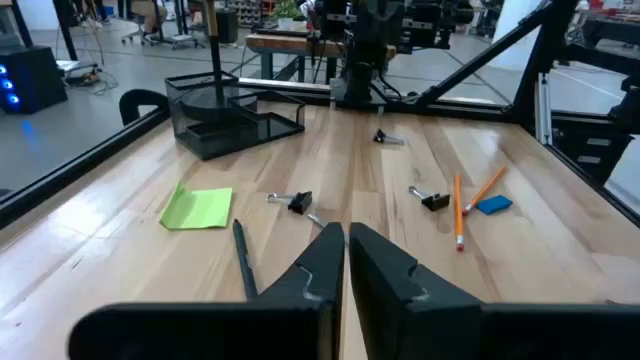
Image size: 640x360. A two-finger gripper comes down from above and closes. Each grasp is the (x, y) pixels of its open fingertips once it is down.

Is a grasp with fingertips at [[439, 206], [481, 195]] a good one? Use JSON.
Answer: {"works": false, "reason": "finger_hits_object"}

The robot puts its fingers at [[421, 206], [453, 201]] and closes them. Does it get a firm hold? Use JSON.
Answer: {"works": true}

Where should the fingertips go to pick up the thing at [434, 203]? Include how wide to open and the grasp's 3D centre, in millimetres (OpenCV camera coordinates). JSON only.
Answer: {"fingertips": [[412, 207], [460, 198]], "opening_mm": 76, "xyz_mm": [151, 27, 426]}

